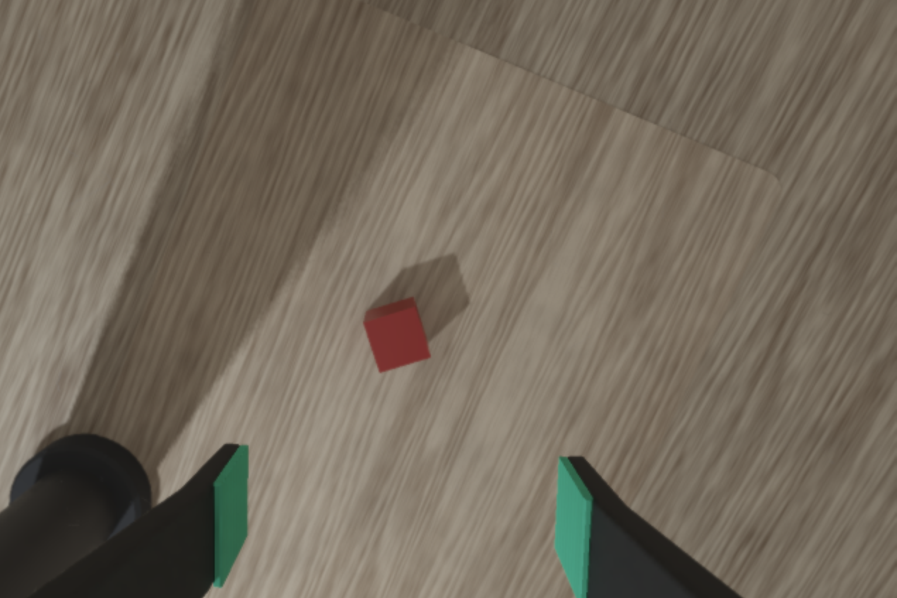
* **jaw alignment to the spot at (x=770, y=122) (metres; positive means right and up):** (0.232, 0.120)
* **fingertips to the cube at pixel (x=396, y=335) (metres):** 0.218
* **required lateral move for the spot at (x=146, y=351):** left
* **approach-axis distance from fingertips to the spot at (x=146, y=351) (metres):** 0.249
